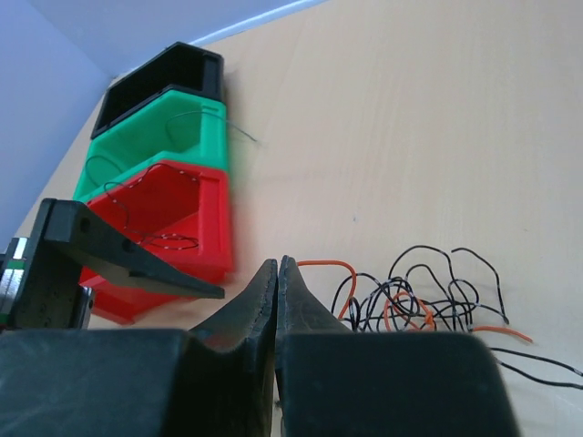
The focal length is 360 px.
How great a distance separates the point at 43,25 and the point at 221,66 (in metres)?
0.51

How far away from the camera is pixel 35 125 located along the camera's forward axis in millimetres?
719

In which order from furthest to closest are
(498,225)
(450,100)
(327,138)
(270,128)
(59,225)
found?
(270,128), (327,138), (450,100), (498,225), (59,225)

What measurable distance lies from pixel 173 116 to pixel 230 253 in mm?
223

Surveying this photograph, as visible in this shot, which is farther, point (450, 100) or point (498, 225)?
point (450, 100)

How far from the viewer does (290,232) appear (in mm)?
336

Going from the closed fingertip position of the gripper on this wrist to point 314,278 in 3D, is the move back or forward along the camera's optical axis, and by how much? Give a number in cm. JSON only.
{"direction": "forward", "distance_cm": 15.0}

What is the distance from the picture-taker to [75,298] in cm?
21.3

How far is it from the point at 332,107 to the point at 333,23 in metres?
0.17

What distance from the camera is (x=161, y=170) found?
13.94 inches

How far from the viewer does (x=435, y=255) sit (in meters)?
0.26

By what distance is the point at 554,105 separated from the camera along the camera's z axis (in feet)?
0.90

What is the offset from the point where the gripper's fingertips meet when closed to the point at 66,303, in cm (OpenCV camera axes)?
(-11.5, 2.4, 4.0)

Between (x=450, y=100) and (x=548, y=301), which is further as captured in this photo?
(x=450, y=100)

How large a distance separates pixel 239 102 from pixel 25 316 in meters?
0.40

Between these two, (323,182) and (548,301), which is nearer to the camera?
(548,301)

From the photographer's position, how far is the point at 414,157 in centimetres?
31.2

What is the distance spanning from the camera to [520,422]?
19.3 centimetres

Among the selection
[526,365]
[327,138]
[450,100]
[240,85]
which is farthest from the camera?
[240,85]

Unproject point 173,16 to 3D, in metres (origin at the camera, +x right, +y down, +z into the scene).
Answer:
(-0.221, -0.378, 0.660)

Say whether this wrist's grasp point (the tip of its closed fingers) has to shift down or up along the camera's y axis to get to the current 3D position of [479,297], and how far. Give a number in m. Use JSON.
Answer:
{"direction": "down", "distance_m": 0.030}

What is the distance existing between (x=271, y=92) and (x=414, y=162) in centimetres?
23.8

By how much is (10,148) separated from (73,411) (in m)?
0.85

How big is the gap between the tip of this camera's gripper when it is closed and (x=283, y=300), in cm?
5.2

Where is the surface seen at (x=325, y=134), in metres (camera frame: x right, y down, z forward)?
(0.034, -0.092, 0.380)

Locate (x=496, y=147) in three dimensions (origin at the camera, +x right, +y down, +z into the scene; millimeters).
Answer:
(159, -57, 280)

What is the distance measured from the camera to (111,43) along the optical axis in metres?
0.76
